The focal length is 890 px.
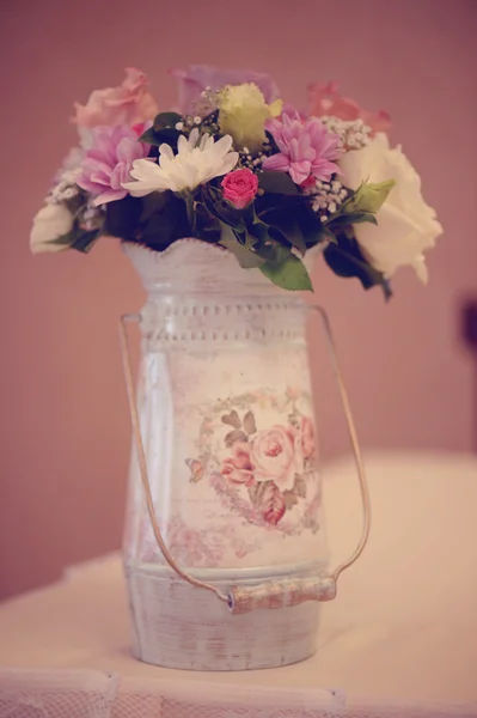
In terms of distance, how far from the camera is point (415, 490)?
4.75 feet

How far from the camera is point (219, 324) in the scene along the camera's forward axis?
0.75 metres

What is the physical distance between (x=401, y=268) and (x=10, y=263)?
1.37 metres

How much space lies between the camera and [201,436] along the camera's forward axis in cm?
74

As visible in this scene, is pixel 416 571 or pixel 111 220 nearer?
pixel 111 220

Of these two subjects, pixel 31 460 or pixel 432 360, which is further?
pixel 432 360

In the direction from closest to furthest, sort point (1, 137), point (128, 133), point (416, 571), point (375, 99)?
1. point (128, 133)
2. point (416, 571)
3. point (1, 137)
4. point (375, 99)

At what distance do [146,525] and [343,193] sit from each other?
325 millimetres

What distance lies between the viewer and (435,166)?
117 inches

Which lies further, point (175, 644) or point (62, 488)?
point (62, 488)

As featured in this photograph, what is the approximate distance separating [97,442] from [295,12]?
1.36 metres

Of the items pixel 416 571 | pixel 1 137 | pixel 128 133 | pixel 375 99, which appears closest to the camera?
pixel 128 133

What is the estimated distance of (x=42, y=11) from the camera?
200 centimetres

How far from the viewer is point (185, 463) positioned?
29.2 inches

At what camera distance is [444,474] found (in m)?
1.56

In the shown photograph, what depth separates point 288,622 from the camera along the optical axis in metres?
0.76

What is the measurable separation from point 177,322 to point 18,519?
1347mm

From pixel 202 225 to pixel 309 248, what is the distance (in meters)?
0.09

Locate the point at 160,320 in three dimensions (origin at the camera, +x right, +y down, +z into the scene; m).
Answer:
(-0.07, -0.03, 0.79)

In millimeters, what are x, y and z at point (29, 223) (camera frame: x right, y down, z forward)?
(-461, -299, 1962)

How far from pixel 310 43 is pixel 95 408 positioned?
1259mm

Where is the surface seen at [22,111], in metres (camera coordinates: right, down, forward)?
(-0.48, -0.55, 1.99)

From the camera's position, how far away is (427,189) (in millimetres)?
2902
